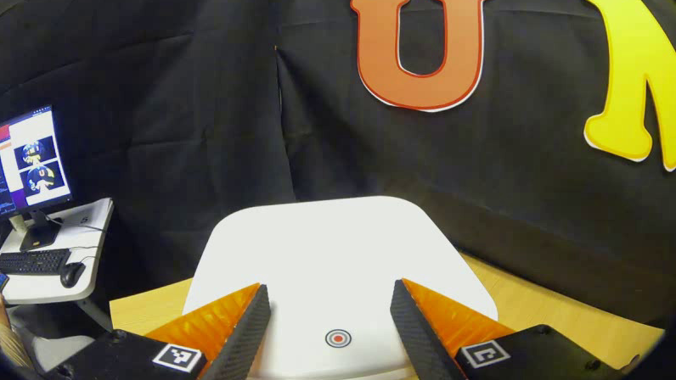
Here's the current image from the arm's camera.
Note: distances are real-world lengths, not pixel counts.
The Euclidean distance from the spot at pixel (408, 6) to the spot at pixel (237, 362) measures 57.0cm.
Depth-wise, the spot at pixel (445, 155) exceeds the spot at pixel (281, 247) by 24.9cm.
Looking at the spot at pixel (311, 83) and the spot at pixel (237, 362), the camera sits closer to the spot at pixel (237, 362).
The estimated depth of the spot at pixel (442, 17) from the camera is 34.5cm.
